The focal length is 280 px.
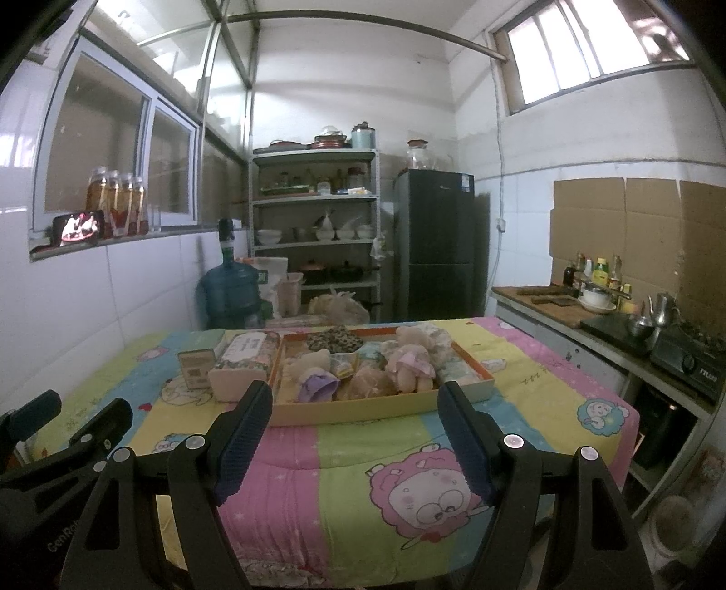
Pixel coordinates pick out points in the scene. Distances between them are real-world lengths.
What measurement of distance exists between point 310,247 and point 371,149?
3.131 ft

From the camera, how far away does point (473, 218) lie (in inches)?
78.06

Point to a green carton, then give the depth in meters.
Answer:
[197, 363], 0.371 meters

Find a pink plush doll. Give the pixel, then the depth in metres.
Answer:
[410,363], 0.338 metres

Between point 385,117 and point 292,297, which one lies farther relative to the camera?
point 385,117

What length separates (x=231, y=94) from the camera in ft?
5.140

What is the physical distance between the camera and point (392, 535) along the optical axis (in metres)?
0.178

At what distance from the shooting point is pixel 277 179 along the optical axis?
2181mm

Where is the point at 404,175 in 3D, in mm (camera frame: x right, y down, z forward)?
(364, -1038, 1963)

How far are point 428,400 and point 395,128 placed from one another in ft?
8.685

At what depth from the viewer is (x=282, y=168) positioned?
216.4cm

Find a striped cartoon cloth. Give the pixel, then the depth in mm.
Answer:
(376,463), 255 mm

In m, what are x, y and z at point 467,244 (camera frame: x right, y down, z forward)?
(0.879, -0.525, 2.060)

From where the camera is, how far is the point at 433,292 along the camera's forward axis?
2.130 metres

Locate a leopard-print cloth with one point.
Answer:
[333,340]

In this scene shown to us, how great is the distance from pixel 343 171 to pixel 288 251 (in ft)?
2.826

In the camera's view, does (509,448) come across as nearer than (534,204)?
Yes

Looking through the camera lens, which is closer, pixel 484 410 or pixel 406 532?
pixel 406 532

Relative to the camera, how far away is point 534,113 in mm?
1253

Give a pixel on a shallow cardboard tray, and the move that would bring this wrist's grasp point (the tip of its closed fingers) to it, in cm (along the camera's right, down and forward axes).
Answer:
[363,410], offset (0.6, 8.2, 18.7)

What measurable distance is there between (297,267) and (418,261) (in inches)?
38.52

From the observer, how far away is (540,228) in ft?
4.921

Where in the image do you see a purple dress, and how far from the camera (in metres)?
[316, 378], 0.344 metres
